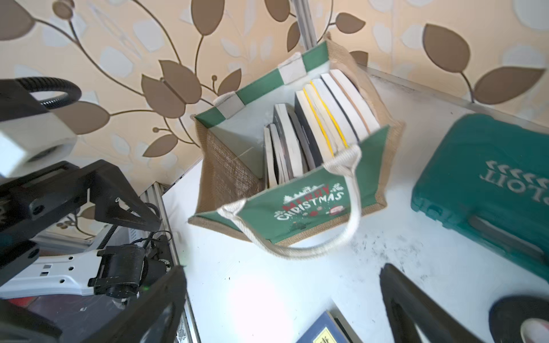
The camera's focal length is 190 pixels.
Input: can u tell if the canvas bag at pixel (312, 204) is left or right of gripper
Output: right
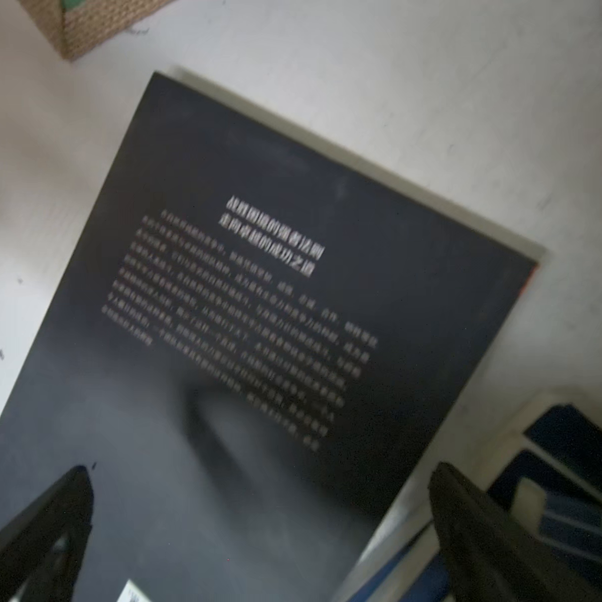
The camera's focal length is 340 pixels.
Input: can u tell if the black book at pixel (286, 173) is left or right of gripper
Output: right
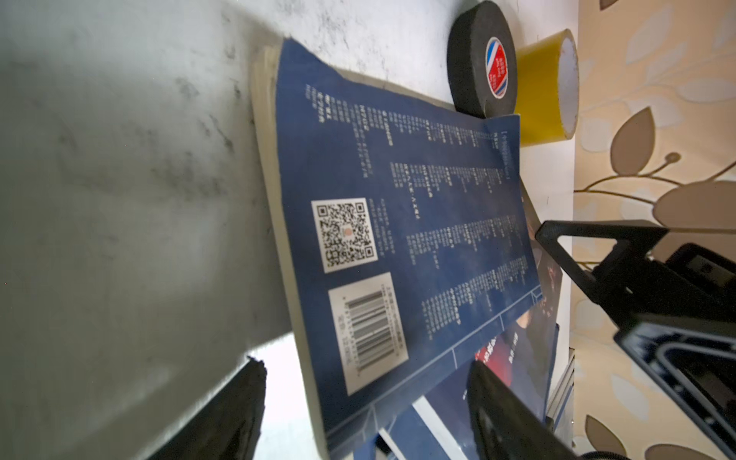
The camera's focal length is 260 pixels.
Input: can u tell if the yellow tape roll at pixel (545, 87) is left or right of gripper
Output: right
